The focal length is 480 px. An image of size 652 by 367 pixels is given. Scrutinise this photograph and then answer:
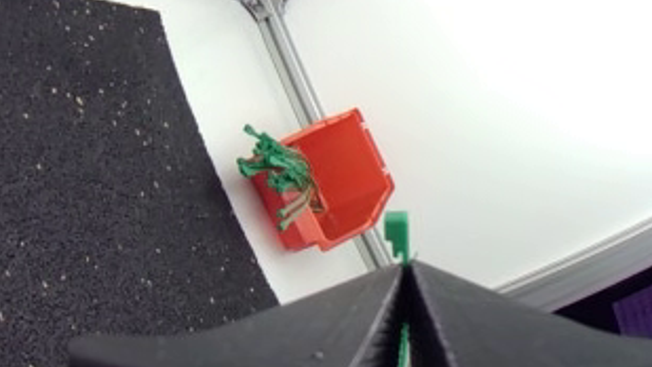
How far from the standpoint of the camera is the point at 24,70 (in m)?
0.312

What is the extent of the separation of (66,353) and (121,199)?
145 mm

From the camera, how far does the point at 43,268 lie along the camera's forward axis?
277 millimetres

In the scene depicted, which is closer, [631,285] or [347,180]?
[347,180]

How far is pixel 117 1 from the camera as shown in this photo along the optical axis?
0.470 metres

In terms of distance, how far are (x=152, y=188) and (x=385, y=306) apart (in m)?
0.380

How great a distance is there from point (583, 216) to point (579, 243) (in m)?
0.054

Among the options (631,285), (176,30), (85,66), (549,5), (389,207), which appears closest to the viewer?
(85,66)

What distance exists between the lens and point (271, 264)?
0.578 m

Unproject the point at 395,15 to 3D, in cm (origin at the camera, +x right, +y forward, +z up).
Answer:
(12.1, 81.9, 30.2)

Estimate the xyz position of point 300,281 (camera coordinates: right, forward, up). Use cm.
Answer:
(-3.5, 62.6, -13.0)

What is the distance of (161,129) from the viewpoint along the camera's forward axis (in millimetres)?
461

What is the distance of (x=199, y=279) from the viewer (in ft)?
1.400

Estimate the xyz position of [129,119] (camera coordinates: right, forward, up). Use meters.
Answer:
(-0.185, 0.419, 0.056)

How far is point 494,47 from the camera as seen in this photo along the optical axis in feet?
2.555

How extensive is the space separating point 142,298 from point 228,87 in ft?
1.241

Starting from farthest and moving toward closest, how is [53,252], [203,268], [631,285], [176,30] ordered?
[631,285] > [176,30] > [203,268] > [53,252]

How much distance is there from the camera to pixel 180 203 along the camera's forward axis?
446mm

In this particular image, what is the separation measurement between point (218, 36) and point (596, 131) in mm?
661

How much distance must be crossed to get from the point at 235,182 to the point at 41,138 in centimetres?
28.7

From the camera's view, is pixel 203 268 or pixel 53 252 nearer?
pixel 53 252

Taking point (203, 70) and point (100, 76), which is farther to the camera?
point (203, 70)

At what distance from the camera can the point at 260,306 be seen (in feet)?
1.630
